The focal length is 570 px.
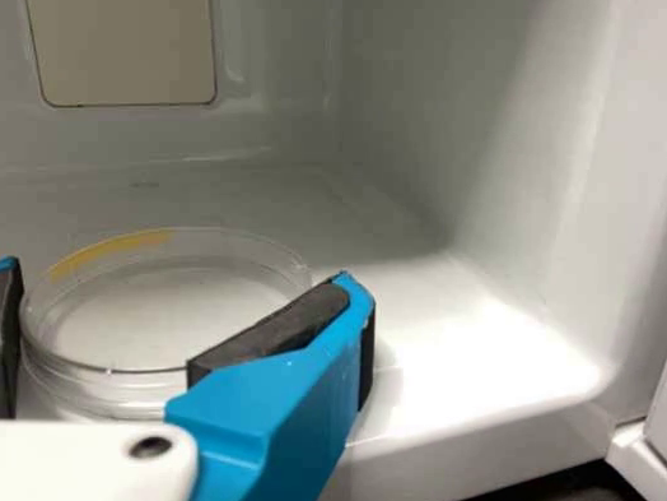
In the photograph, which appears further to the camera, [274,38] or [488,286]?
[274,38]

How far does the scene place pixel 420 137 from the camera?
0.297m

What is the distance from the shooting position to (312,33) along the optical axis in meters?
0.377

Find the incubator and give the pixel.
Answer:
(483, 193)

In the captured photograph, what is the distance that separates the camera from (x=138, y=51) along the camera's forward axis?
355mm

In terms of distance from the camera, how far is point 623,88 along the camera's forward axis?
6.60 inches

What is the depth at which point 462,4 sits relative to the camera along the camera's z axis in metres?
0.247

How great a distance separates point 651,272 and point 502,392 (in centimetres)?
5.8

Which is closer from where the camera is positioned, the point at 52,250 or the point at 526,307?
the point at 526,307

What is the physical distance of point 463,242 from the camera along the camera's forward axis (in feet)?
0.868

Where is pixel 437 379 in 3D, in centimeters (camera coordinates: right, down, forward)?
(3.5, 4.3, 19.3)

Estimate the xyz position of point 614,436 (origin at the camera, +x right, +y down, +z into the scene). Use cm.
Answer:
(9.8, 6.5, 20.3)

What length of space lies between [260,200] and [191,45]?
0.112 meters

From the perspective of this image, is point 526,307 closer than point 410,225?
Yes

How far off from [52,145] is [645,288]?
34.1cm

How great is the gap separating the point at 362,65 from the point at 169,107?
128mm

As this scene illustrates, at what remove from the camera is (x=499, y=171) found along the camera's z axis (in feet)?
0.764

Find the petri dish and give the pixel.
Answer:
(153, 321)

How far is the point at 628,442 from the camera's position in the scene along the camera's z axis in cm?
19.9
